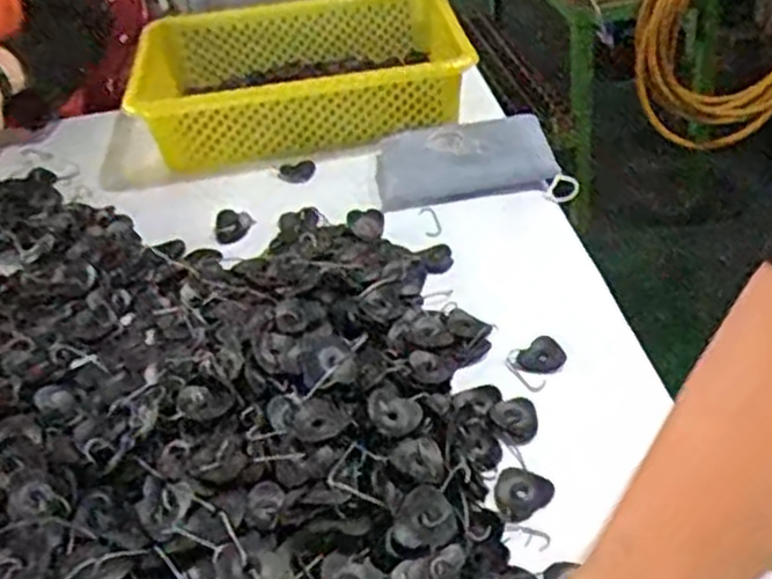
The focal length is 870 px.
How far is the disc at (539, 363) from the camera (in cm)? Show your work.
Opposite edges: (556, 341), (518, 380)
Actual size ≈ 4.1 cm
Size in the image = √((556 − 518)² + (380 − 341)²) = 54 px
Depth = focal length × actual size / size in the image = 870 × 4.1 / 54 = 66.1 cm
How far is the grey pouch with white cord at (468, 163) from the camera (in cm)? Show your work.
Opposite edges: (375, 174), (551, 149)
Actual size ≈ 17.4 cm
Size in the image = √((551 − 375)² + (174 − 149)²) = 178 px
Depth = focal length × actual size / size in the image = 870 × 17.4 / 178 = 85.0 cm
